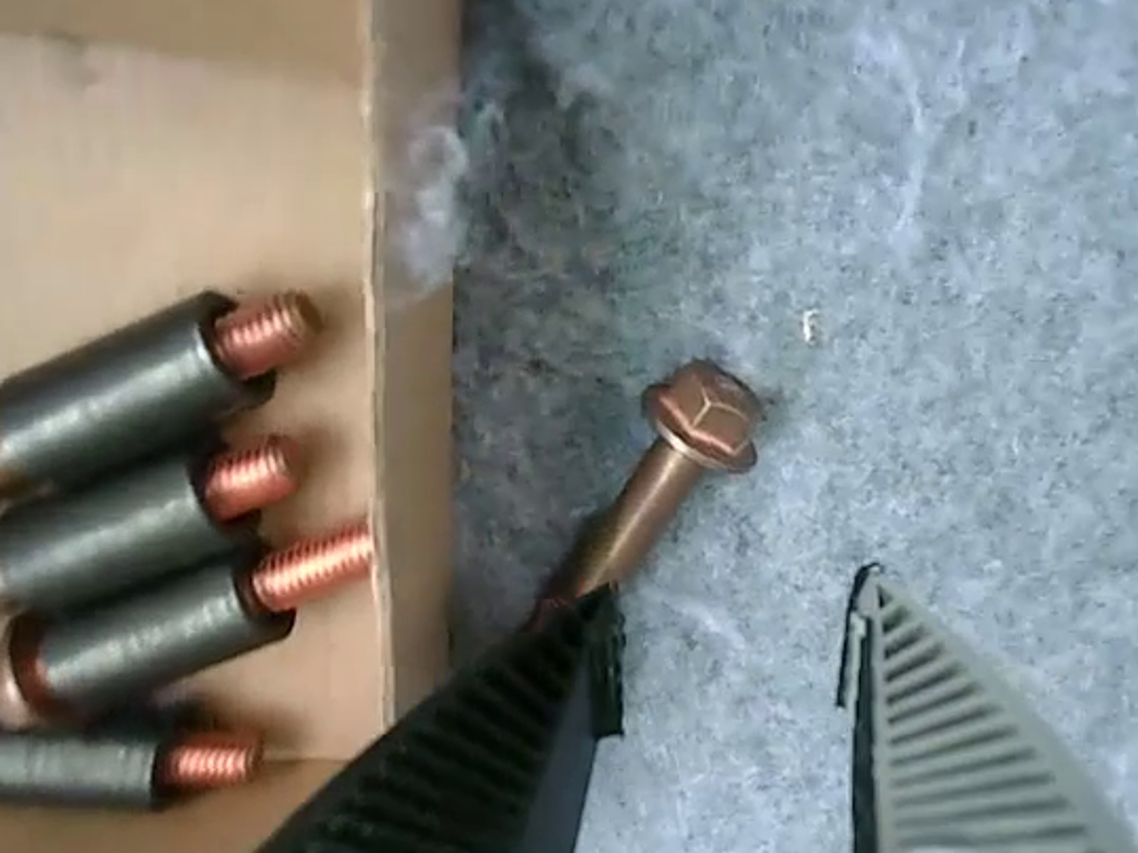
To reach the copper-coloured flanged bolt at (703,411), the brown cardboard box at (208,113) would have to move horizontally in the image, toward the right.
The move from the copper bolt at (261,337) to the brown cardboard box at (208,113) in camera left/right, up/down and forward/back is 1 centimetre left, 3 centimetres up and 0 centimetres back.
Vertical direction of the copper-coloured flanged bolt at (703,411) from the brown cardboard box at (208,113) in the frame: down
